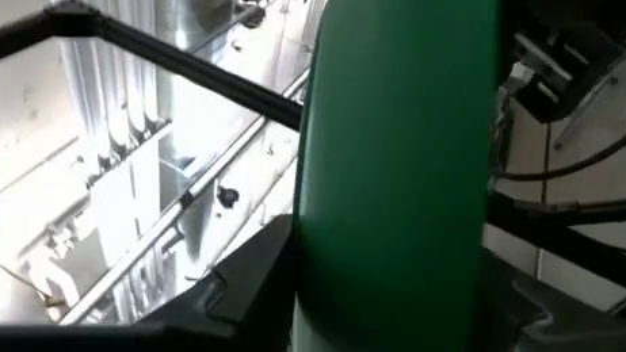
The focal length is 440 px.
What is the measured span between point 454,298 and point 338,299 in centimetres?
2.1

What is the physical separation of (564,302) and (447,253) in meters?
0.018

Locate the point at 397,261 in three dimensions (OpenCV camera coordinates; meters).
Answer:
(0.014, 0.014, 0.075)

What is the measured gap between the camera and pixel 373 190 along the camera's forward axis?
2.98 inches

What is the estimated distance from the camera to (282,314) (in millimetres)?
81

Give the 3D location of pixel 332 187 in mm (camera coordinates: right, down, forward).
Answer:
(4, 2, 81)

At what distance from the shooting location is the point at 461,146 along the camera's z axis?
7.0 centimetres

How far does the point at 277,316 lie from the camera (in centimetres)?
7.7

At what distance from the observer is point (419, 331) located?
0.249 ft

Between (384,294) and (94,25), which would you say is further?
(94,25)

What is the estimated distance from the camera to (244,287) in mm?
66

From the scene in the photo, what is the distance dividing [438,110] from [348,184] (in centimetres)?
2.0

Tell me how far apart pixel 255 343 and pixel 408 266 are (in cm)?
2.8

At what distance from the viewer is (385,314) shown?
3.06 inches

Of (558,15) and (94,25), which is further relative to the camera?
(94,25)

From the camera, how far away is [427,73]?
71 millimetres

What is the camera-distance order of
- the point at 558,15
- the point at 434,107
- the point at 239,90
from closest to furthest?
the point at 434,107, the point at 558,15, the point at 239,90

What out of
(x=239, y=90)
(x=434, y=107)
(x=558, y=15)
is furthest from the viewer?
(x=239, y=90)

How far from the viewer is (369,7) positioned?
0.075m

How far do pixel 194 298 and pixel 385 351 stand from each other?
0.037 m

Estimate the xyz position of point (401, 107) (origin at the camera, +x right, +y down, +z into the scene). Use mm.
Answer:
(15, -11, 73)

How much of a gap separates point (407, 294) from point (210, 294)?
1.29 inches

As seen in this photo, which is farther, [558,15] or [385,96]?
[558,15]
